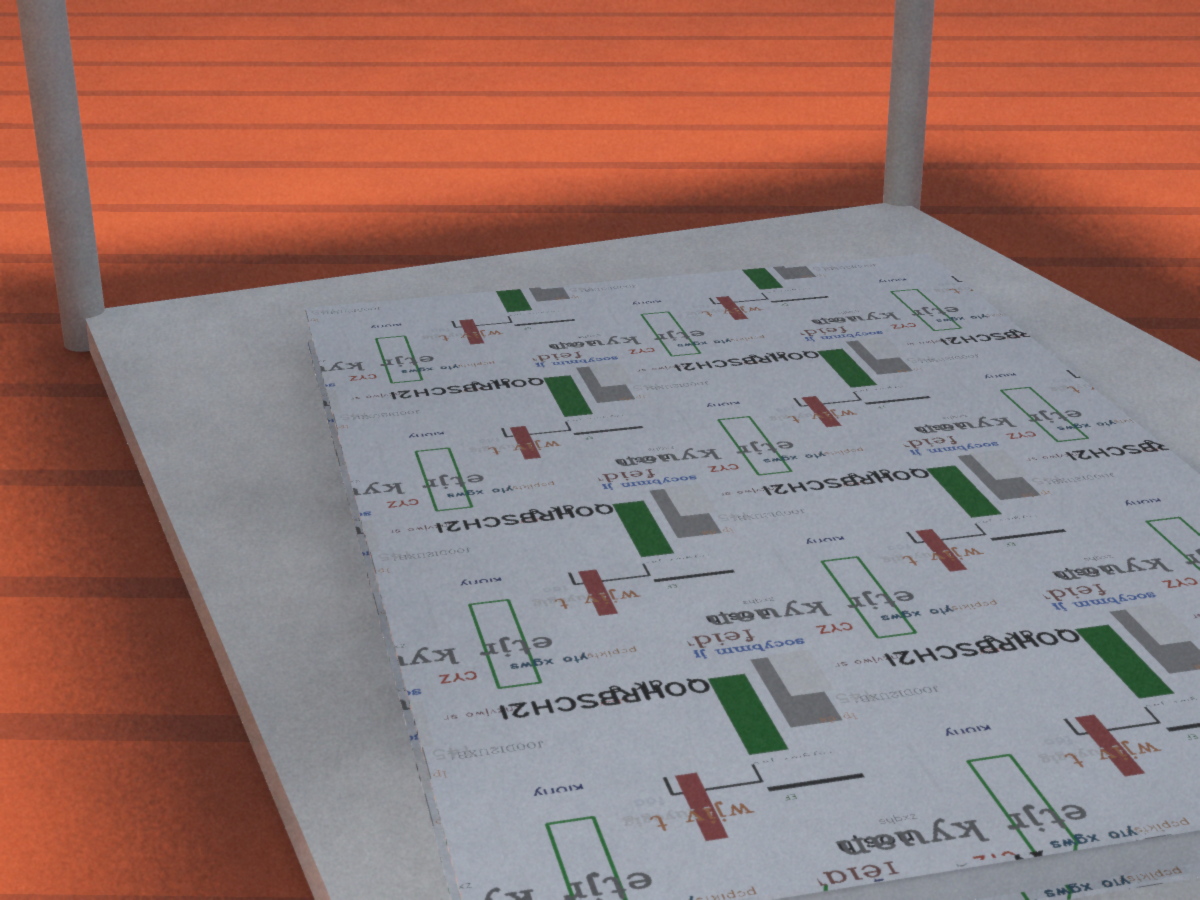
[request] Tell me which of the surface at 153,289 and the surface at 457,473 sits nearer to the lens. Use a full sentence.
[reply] Of the two, the surface at 153,289 and the surface at 457,473, the one nearest the camera is the surface at 457,473.
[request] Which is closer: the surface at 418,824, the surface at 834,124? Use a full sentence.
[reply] Comparing how far the surface at 418,824 and the surface at 834,124 are from the camera, the nearer is the surface at 418,824.
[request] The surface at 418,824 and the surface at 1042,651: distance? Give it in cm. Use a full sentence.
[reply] The actual distance between the surface at 418,824 and the surface at 1042,651 is close to 10.8 cm.
